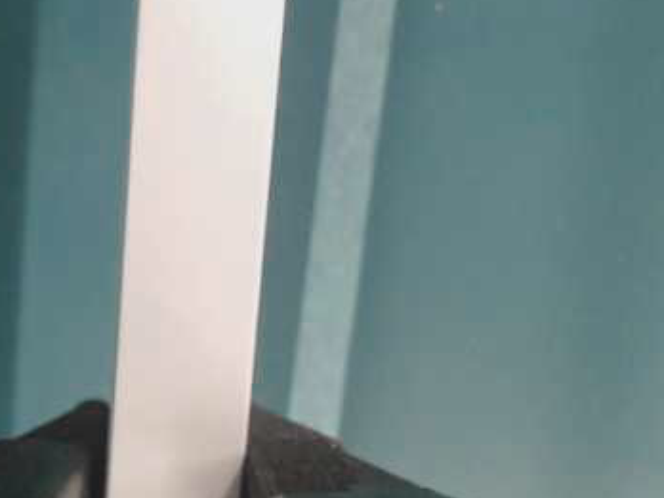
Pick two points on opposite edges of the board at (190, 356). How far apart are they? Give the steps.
Physical size ≈ 1.4 cm
Endpoints: (116, 352), (253, 361)
Apparent size = √((253 - 116)² + (361 - 352)²) = 137 px
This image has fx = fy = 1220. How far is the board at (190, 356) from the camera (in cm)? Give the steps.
Distance from the camera = focal length · physical size / apparent size = 1220 · 1.4 / 137 = 12.5 cm
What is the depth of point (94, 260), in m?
0.261
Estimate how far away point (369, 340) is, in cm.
27.0
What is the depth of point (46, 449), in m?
0.121
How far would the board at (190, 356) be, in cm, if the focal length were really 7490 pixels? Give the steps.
Distance from the camera = focal length · physical size / apparent size = 7490 · 1.4 / 137 = 76.5 cm
